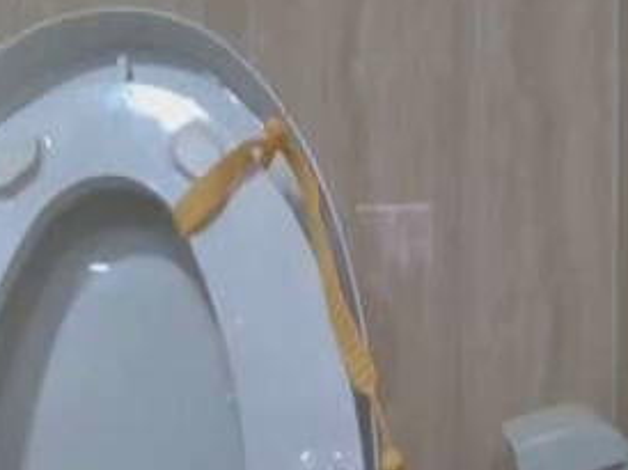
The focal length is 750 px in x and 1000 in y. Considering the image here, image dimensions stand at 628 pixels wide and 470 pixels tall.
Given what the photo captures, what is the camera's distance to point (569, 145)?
32.74 inches

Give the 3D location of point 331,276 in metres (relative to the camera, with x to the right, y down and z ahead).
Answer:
(0.014, 0.021, 0.526)

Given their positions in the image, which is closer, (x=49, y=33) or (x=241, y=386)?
(x=241, y=386)

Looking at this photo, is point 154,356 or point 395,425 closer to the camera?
point 154,356

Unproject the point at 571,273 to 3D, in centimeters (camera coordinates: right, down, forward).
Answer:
(29.8, 3.0, 82.0)

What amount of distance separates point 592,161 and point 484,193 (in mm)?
130

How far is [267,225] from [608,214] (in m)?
0.468

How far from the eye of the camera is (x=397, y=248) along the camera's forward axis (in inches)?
32.88

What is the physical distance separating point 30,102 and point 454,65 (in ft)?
1.460

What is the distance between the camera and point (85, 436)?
57.1cm

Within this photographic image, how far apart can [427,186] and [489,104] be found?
101 millimetres

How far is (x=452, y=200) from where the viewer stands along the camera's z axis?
83.6cm

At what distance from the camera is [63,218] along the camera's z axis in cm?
57.6

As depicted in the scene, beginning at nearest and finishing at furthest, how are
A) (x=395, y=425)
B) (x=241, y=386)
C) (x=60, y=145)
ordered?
(x=241, y=386) < (x=60, y=145) < (x=395, y=425)

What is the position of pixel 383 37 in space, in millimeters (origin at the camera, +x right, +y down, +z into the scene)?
(82, -165, 849)

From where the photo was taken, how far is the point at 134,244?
1.933 ft

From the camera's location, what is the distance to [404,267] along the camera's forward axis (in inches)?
32.81

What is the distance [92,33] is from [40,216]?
12.5 cm

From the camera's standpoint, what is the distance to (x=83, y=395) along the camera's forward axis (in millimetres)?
576

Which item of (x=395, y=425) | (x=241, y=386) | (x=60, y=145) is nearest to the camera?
(x=241, y=386)

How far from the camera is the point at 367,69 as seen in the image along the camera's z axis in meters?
0.849

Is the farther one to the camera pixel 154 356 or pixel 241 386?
pixel 154 356

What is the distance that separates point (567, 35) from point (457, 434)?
36.7 centimetres
